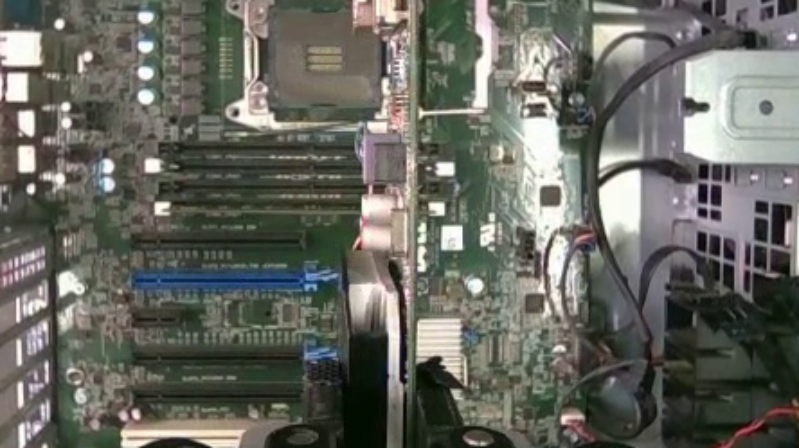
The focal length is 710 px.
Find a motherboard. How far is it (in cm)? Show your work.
Pixel: (245, 135)
Endpoints: (17, 184), (578, 158)
Span in pixels = √((578 − 17)² + (184 − 158)²) = 562 px
True span ≈ 29.2 cm
Depth = focal length × true span / span in pixels = 710 × 29.2 / 562 = 36.9 cm
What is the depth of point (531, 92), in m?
0.37
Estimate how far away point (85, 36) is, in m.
0.37
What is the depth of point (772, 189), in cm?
32.2
